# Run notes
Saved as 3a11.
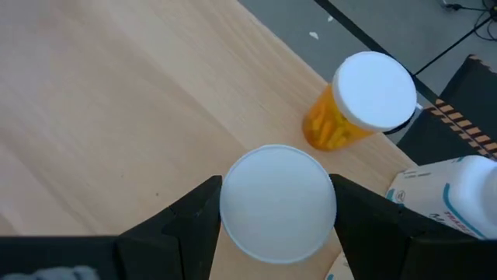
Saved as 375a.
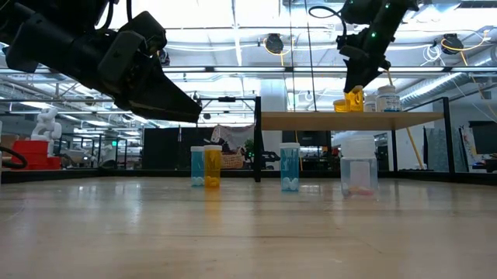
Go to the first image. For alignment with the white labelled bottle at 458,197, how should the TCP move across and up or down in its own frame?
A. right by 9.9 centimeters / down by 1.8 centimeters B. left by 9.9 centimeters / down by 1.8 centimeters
A.
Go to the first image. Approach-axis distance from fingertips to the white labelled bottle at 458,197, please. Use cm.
1.7 centimeters
